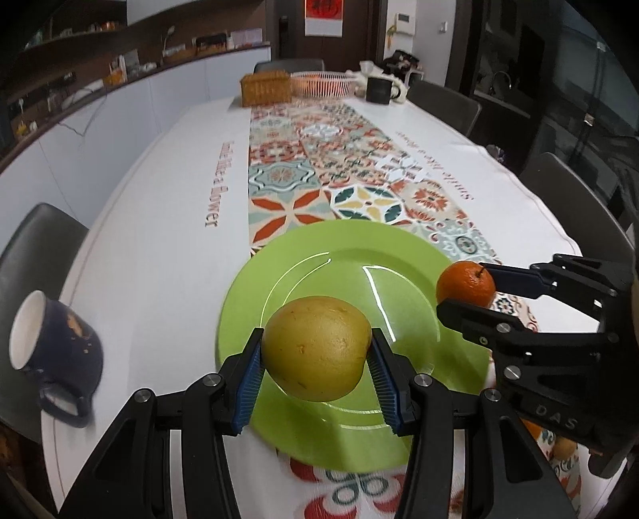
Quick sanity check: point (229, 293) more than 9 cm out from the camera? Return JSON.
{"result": true}

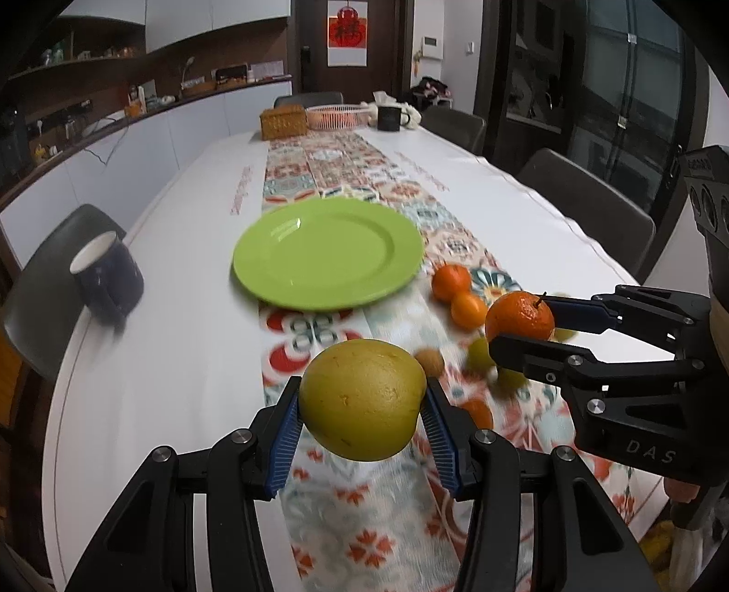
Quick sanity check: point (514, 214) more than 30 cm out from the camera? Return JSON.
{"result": true}

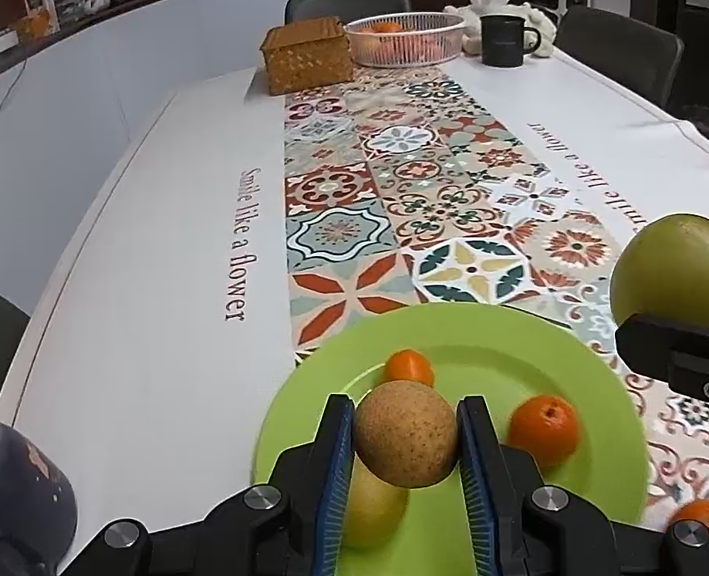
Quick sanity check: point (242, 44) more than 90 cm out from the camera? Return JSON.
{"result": true}

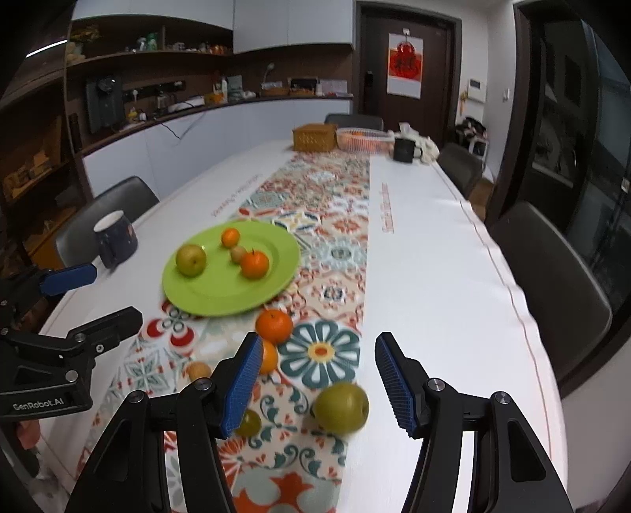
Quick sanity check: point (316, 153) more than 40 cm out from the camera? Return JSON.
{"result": true}

